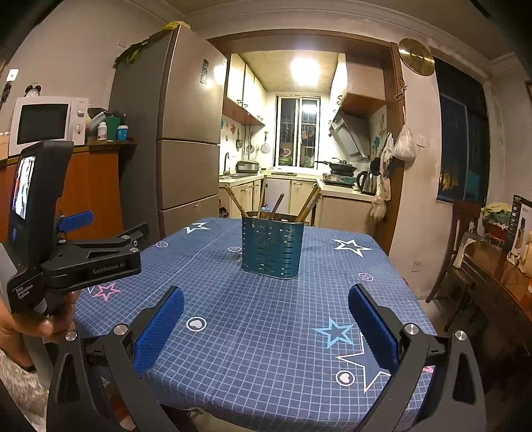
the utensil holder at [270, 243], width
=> approximately 5.5 in
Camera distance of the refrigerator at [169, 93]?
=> approximately 29.7 in
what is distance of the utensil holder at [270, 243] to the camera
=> approximately 18.2 in
